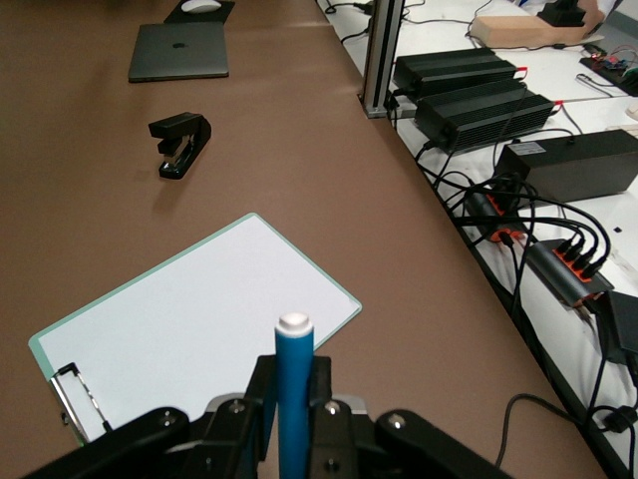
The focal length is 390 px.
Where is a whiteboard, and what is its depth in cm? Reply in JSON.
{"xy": [177, 336], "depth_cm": 43.0}
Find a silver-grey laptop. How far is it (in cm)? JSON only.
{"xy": [171, 50], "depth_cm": 91.6}
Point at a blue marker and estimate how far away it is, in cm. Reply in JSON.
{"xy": [293, 331], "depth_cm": 14.7}
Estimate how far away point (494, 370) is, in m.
0.423
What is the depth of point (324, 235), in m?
0.549
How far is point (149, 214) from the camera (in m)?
0.560
